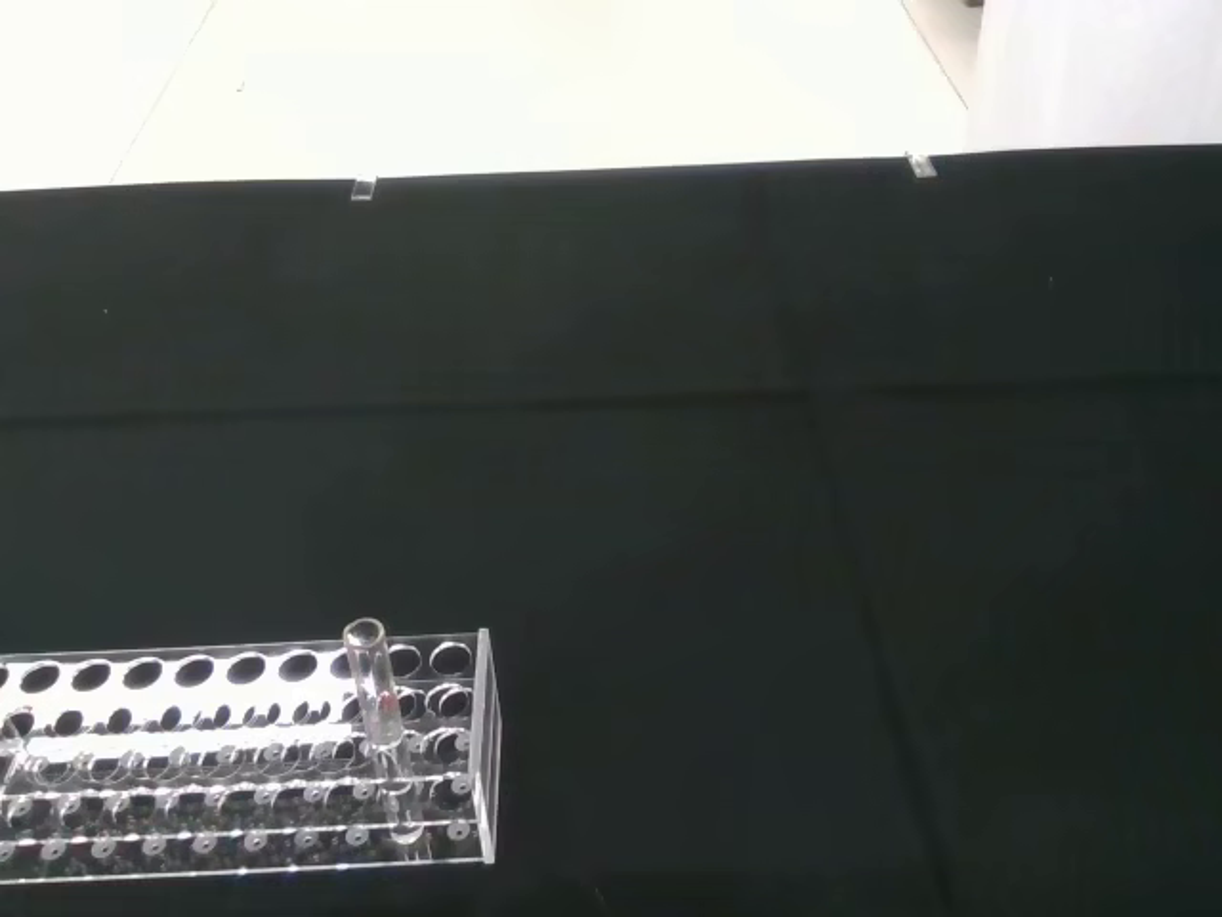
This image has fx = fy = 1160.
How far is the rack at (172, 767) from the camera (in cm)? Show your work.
True span ≈ 10.4 cm
Edges: (244, 647), (253, 872)
Apparent span = √((253 - 244)² + (872 - 647)²) = 225 px
Distance = focal length · true span / apparent span = 1160 · 10.4 / 225 = 53.6 cm
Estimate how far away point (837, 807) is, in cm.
56.3
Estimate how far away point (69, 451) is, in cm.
76.7
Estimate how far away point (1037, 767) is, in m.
0.579
